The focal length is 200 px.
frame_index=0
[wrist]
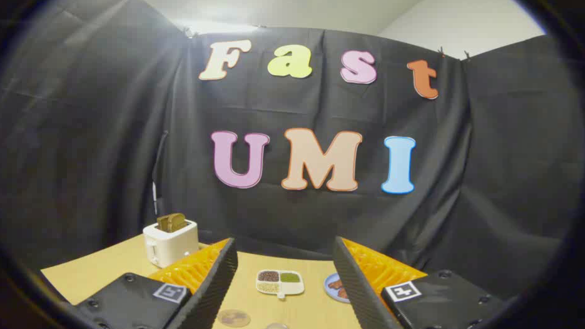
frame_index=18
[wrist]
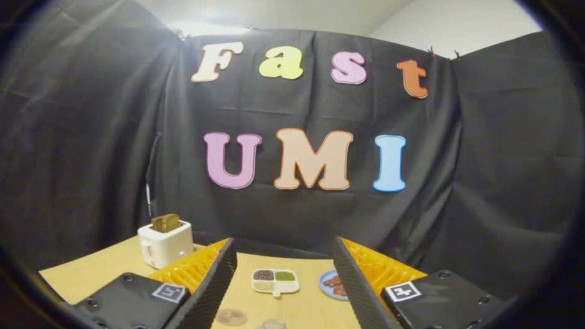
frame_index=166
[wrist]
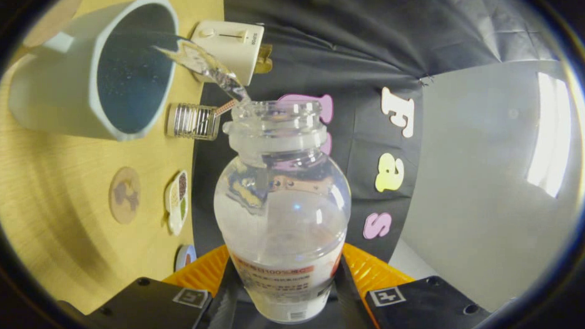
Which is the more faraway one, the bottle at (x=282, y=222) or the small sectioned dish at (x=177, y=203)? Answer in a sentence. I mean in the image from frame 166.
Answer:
Of the two, the bottle at (x=282, y=222) and the small sectioned dish at (x=177, y=203), the farther is the small sectioned dish.
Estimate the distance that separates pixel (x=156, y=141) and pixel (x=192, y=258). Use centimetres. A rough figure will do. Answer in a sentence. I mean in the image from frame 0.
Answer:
The Euclidean distance from pixel (x=156, y=141) to pixel (x=192, y=258) measures 119 centimetres.
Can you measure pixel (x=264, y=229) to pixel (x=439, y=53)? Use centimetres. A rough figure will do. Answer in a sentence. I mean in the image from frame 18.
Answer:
Going straight from pixel (x=264, y=229) to pixel (x=439, y=53) covers 167 centimetres.
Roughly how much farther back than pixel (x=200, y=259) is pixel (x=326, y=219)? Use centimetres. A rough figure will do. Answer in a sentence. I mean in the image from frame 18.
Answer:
Taking pixel (x=200, y=259) as the reference, pixel (x=326, y=219) is farther away by 80 centimetres.
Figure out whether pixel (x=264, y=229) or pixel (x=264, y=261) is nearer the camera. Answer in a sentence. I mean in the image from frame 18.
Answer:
Comparing pixel (x=264, y=261) and pixel (x=264, y=229), the smaller distance from the camera belongs to pixel (x=264, y=261).
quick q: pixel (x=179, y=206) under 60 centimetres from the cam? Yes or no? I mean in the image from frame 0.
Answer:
no
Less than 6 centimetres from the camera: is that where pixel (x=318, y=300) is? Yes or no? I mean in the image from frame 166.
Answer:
no
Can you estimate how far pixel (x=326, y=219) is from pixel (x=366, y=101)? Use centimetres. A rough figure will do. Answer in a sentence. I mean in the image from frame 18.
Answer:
The real-world distance between pixel (x=366, y=101) and pixel (x=326, y=219) is approximately 68 centimetres.
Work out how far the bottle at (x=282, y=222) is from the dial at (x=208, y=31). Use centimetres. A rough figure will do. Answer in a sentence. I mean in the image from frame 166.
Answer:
The dial at (x=208, y=31) lies at a distance from the bottle at (x=282, y=222) of about 44 centimetres.
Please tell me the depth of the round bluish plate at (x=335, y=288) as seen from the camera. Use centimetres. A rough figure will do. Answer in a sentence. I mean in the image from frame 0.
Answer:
The round bluish plate at (x=335, y=288) appears at a camera distance of 54 centimetres.
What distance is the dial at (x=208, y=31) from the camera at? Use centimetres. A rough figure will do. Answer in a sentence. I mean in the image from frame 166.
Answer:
The dial at (x=208, y=31) is at a depth of 31 centimetres.
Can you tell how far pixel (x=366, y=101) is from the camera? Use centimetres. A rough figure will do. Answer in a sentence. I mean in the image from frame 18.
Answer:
The distance between the lens and pixel (x=366, y=101) is 94 centimetres.
